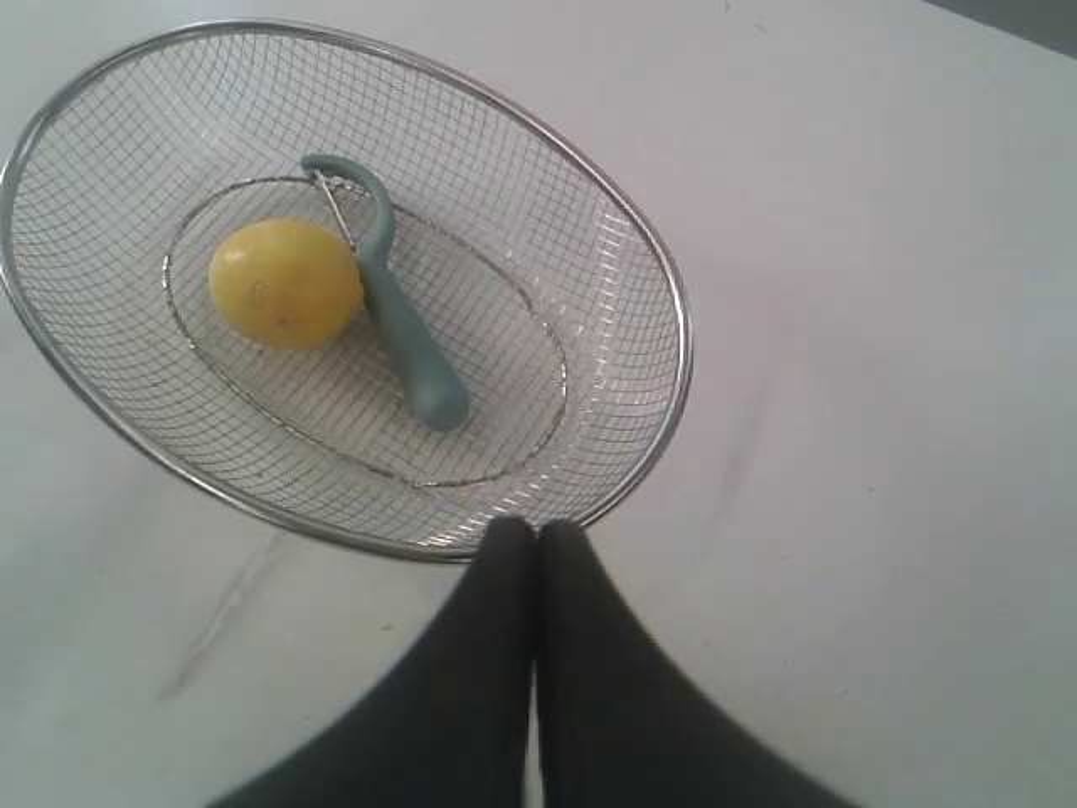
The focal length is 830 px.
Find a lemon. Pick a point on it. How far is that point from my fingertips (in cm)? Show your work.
Where the fingertips would meet: at (547, 601), depth ≈ 12.0 cm
Lemon: at (286, 285), depth ≈ 34.8 cm
Ahead = object depth - fingertip depth = 34.8 - 12.0 = 22.8 cm
Right of the fingertips ≈ -10.6 cm
Down from the fingertips ≈ -6.9 cm
Total distance = sqrt(ahead^2 + right^2 + down^2) = sqrt(22.8^2 + (-10.6)^2 + (-6.9)^2) = 26.1 cm
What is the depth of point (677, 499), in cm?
37.3
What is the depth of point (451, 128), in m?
0.411
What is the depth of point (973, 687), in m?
0.344
